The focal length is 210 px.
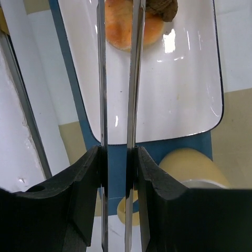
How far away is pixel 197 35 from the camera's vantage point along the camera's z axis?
0.214 m

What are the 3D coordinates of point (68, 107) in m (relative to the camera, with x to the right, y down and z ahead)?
(-0.075, -0.024, 0.269)

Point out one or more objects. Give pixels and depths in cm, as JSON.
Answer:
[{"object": "bun", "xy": [124, 27], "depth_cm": 19.7}, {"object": "brown bread", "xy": [163, 7], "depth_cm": 18.8}]

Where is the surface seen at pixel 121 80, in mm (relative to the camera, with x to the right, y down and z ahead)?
(-6, -55, 244)

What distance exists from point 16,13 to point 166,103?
21.9cm

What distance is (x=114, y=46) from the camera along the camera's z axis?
0.211 m

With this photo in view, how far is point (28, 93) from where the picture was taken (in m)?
0.282

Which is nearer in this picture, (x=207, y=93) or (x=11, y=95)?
(x=207, y=93)

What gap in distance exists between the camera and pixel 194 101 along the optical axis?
229mm

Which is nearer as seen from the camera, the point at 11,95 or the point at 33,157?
the point at 11,95

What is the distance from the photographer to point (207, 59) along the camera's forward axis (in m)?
0.215

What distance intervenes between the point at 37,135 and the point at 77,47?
5.64 inches

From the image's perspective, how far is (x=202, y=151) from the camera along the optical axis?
0.850 feet

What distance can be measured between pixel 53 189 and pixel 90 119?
6.95 inches

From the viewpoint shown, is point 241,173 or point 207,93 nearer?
point 207,93

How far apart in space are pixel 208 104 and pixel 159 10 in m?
0.108

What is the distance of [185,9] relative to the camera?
0.213 m

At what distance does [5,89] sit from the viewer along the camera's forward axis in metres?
0.279
